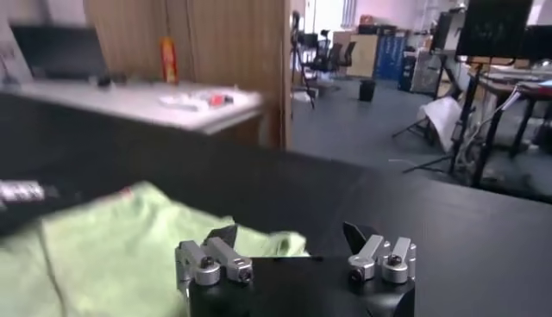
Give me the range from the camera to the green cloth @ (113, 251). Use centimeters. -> Roughly 27.8 cm from the viewpoint.
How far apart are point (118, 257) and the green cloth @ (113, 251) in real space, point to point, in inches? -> Around 0.5 in, point to point.
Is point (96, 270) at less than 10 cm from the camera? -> No
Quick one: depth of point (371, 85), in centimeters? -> It's 494.9 cm away.
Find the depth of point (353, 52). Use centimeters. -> About 695.5 cm from the camera.
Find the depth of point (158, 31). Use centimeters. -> Somewhere near 163.5 cm.
